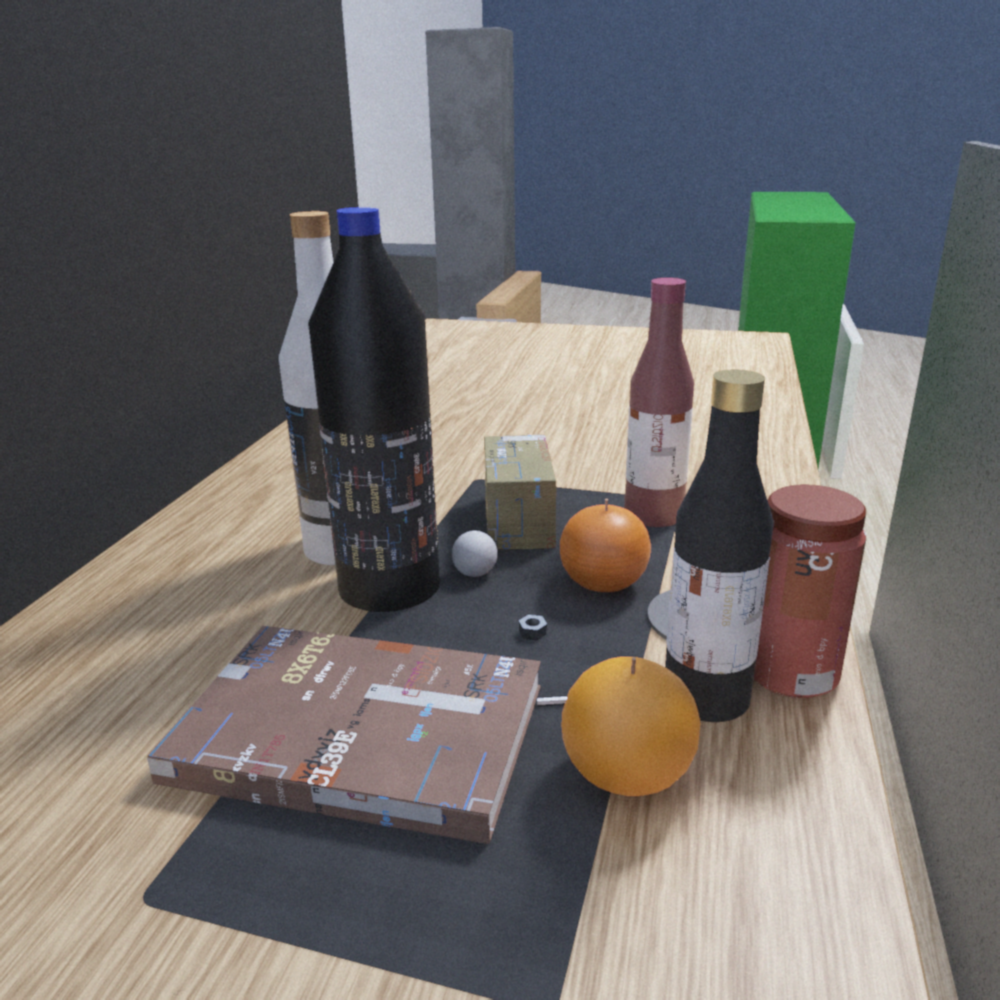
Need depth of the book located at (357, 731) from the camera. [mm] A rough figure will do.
542 millimetres
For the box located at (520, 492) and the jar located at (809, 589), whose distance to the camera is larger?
The box
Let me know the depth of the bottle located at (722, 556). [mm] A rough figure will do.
524 millimetres
